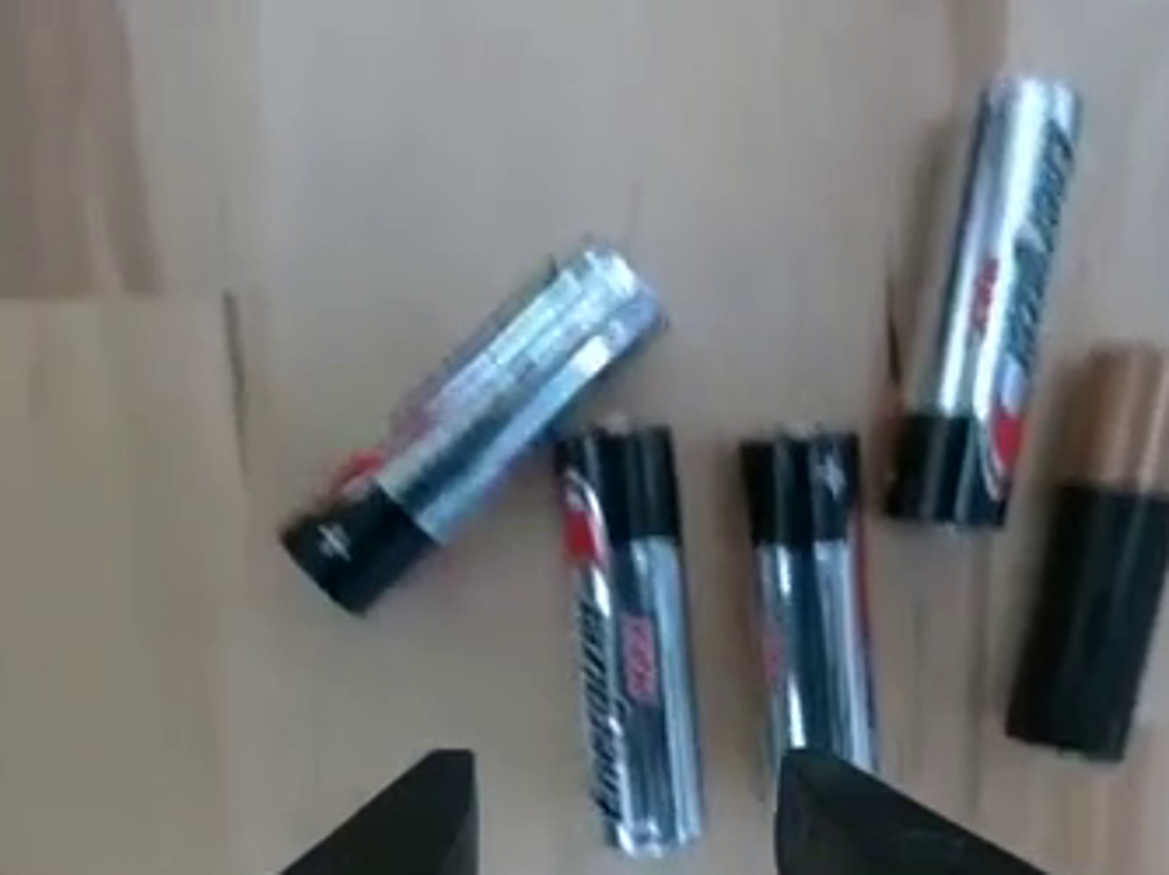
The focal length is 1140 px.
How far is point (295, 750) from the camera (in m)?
0.138
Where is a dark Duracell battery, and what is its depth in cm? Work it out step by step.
Location: (1139, 414)
Endpoints: (1057, 746), (1154, 349)
Apparent size = √((1154 - 1057)² + (746 - 349)²) = 409 px
Actual size ≈ 4.8 cm
Depth = focal length · actual size / apparent size = 1140 · 4.8 / 409 = 13.4 cm
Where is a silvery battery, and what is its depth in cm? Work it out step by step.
Location: (477, 414)
Endpoints: (315, 580), (629, 266)
Apparent size = √((629 - 315)² + (580 - 266)²) = 444 px
Actual size ≈ 4.9 cm
Depth = focal length · actual size / apparent size = 1140 · 4.9 / 444 = 12.6 cm
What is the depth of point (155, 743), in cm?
13.7
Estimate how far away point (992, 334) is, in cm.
12.7
